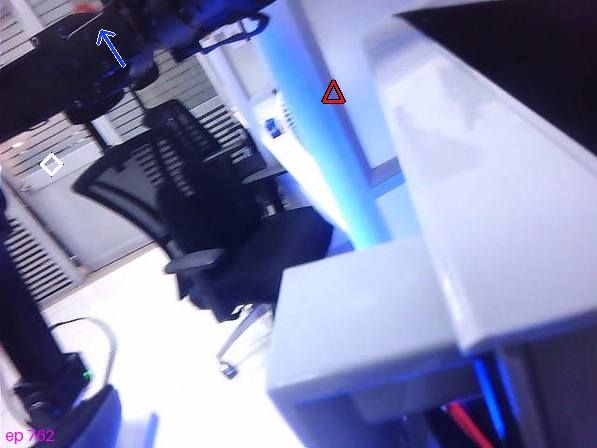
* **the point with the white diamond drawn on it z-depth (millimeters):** 2854
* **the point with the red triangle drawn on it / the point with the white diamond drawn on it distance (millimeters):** 2916
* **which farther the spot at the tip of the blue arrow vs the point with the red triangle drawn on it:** point with the red triangle drawn on it
